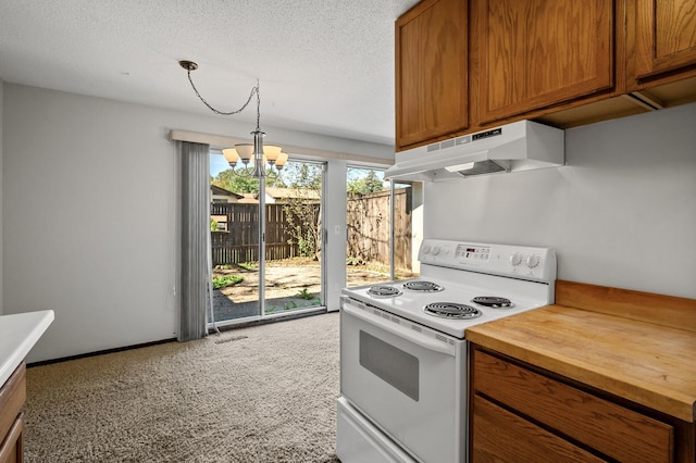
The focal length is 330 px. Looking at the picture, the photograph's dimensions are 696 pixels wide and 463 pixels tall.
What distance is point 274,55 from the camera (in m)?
2.37

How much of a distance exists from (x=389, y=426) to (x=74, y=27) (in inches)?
111

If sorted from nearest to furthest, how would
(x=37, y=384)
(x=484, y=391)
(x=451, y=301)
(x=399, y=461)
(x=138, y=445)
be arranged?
1. (x=484, y=391)
2. (x=399, y=461)
3. (x=451, y=301)
4. (x=138, y=445)
5. (x=37, y=384)

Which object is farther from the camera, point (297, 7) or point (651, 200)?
point (297, 7)

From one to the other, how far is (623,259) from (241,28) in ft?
7.61

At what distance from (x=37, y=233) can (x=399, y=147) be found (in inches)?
128

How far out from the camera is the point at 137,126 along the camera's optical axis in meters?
3.34

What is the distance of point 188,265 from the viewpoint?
11.6ft

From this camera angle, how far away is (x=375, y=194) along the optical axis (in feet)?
18.0

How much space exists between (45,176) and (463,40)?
3558 mm

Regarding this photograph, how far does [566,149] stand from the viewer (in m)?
1.56

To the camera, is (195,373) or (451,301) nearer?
(451,301)

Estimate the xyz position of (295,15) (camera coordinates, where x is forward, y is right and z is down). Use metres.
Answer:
(1.91, -0.30, -1.23)

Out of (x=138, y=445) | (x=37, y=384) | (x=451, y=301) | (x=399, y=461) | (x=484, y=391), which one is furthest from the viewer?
(x=37, y=384)

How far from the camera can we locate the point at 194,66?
250cm

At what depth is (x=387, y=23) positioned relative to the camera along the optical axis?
1999 millimetres

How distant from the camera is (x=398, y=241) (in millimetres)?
5434

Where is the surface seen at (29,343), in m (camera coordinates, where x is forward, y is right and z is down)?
(0.93, -0.89, 0.31)

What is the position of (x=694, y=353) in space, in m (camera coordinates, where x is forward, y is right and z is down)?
(0.96, 1.00, 0.35)

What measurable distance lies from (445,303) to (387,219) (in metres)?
4.02

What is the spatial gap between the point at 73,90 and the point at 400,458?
3.84 metres

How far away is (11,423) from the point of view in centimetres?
91
